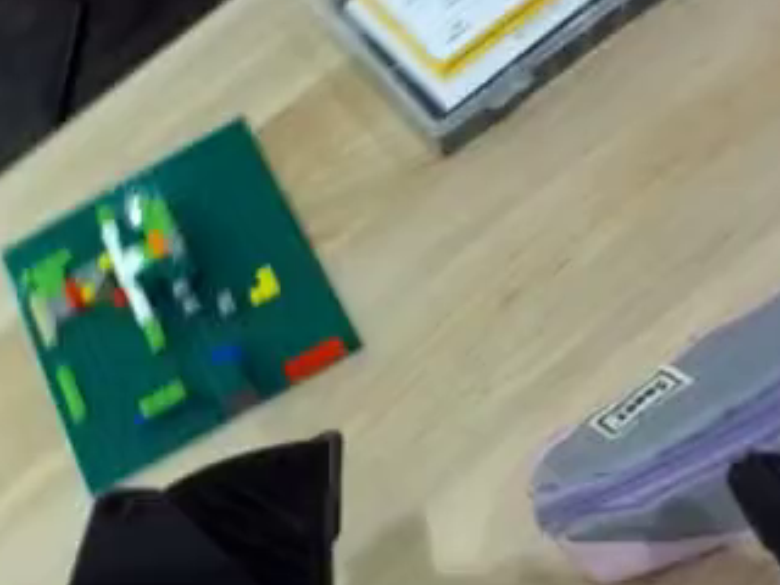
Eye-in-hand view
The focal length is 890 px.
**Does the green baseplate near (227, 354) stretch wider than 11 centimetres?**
Yep

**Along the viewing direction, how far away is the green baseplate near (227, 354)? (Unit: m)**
Close to 0.454 metres.

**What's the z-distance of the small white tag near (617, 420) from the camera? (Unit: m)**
Close to 0.358 metres.

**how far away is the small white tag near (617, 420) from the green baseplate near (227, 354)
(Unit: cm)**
I'd say 19.7 centimetres.

